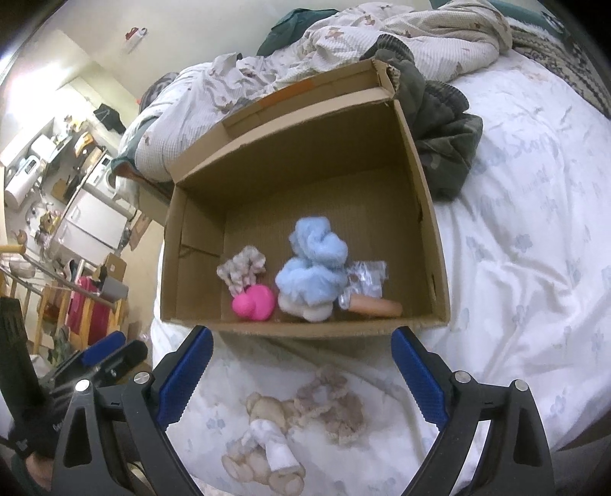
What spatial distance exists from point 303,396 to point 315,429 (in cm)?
3.9

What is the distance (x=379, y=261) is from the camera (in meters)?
0.24

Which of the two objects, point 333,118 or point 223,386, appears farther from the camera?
point 223,386

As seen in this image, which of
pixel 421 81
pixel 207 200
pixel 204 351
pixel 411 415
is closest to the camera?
pixel 204 351

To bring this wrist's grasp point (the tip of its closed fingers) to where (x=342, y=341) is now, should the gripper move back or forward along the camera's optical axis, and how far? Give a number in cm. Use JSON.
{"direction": "forward", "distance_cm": 9.7}

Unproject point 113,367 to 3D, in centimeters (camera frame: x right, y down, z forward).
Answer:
(-13.6, 7.4, 11.5)

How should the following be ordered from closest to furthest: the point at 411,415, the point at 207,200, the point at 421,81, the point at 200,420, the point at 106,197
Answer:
the point at 411,415, the point at 421,81, the point at 200,420, the point at 207,200, the point at 106,197

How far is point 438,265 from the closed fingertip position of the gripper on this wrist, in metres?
0.09

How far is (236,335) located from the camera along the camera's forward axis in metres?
0.28

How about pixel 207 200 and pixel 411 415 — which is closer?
pixel 411 415

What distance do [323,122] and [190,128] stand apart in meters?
0.46

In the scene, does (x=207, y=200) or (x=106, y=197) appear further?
(x=106, y=197)

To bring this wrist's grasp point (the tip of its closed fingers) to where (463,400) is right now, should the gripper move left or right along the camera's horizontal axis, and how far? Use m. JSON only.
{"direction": "right", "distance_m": 0.051}

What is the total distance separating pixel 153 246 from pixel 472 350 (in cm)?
201.2

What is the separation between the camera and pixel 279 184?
0.30 meters

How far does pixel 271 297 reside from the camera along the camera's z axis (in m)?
0.28

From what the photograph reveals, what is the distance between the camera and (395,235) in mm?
236

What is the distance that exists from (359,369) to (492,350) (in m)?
0.13

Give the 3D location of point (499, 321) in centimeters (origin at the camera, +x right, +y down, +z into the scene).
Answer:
(18.4, 5.4, 15.9)

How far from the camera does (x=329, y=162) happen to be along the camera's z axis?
0.825 feet

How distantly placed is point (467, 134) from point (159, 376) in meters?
0.33

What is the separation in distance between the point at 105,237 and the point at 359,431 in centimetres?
290.2

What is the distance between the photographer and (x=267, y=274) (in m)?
0.30

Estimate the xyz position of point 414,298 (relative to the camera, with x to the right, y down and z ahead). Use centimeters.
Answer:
(10.9, 3.4, 21.2)

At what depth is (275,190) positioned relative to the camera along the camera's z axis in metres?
0.31

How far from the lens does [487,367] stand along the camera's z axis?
149 mm

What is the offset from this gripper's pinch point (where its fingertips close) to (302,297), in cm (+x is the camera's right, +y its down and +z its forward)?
(-0.2, -0.6, 8.5)
